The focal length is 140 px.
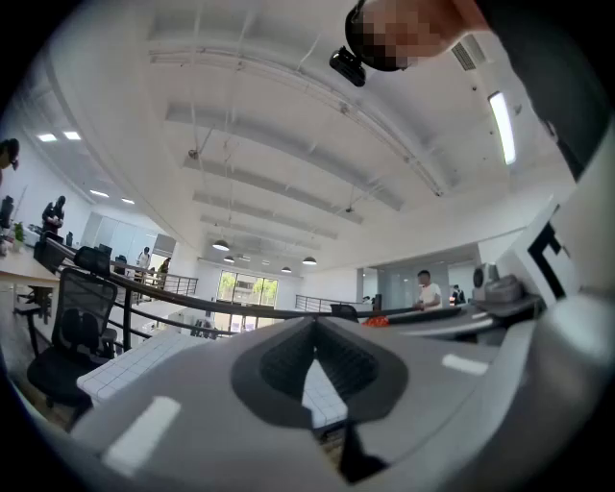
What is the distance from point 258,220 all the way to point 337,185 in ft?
10.623

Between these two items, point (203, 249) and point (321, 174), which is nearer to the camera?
point (321, 174)

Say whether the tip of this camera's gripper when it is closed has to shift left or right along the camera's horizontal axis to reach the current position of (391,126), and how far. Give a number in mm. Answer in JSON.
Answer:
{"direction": "right", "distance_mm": 1129}

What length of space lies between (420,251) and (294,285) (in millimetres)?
5275

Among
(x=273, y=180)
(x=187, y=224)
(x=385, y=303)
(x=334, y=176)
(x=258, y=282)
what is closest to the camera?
(x=334, y=176)

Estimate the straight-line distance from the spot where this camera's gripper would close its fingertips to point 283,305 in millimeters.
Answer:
6805

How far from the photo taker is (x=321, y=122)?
6.265 feet

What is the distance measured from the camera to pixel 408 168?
243.5cm

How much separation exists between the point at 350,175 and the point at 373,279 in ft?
13.457

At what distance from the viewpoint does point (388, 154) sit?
225.7 centimetres

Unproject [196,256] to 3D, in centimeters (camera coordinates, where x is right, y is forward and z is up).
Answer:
(-508.1, 547.0, -46.2)

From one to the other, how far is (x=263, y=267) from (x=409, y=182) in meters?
6.377

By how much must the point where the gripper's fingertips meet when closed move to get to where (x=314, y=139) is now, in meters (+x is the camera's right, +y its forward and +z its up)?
(0.064, 2.130, 1.943)

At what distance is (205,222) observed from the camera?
5001mm

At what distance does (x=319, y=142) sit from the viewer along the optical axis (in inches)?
90.21

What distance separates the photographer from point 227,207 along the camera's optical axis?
4338 millimetres

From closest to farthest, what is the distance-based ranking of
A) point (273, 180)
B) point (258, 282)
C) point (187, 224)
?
point (273, 180) < point (187, 224) < point (258, 282)

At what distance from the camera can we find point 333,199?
13.055 ft

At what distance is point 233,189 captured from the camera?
381.6cm

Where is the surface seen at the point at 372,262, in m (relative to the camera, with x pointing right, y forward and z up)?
(1.977, 4.415, -0.548)

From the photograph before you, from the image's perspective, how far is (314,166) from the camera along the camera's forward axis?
264.1 centimetres

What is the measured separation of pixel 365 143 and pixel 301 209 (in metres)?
2.826

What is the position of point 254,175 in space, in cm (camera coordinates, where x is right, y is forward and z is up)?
(-142.9, 331.9, 178.7)

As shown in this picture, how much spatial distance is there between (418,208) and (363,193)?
174.5cm

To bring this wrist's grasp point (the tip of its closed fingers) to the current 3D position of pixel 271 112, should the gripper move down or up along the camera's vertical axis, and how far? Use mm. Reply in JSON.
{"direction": "up", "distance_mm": 2161}

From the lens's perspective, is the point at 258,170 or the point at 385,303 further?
the point at 385,303

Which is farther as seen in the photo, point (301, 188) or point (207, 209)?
point (207, 209)
